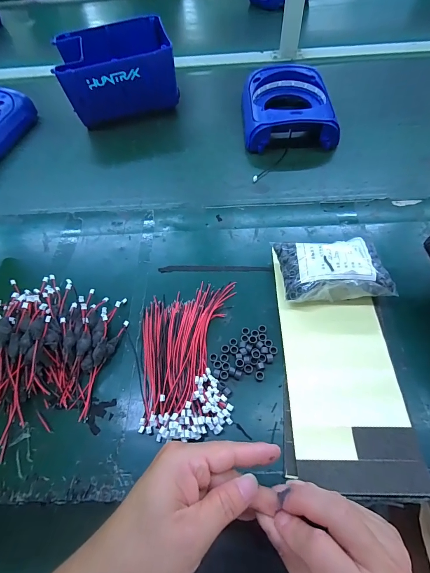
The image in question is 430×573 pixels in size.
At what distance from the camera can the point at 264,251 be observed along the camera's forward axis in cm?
44.3

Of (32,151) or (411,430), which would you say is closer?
(411,430)

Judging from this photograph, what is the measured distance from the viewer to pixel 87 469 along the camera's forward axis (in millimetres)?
306

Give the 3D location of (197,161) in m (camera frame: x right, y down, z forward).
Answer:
(-0.032, -0.233, 0.560)

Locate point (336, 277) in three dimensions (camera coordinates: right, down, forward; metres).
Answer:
(0.143, -0.010, 0.353)

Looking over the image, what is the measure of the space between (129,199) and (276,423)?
0.42 meters

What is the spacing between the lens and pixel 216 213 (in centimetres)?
49.1

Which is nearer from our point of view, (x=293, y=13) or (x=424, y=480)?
(x=424, y=480)

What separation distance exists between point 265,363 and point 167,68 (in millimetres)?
558

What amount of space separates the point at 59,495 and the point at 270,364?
9.94 inches

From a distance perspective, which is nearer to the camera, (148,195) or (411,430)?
(411,430)

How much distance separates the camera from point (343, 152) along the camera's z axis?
1.882ft

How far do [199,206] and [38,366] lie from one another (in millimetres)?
323

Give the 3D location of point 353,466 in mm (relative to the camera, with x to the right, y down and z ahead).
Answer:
(134, 173, 290)

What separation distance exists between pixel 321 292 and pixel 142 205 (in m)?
0.32

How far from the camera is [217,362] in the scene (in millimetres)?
354

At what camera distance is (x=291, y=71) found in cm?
60.6

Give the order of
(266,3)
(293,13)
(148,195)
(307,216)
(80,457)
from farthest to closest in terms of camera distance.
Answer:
(266,3), (293,13), (148,195), (307,216), (80,457)

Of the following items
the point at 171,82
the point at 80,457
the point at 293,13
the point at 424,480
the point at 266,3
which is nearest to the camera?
the point at 424,480

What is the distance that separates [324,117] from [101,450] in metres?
0.60

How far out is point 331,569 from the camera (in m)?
0.17

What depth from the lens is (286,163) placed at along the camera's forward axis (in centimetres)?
55.3

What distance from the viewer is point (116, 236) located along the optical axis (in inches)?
18.79
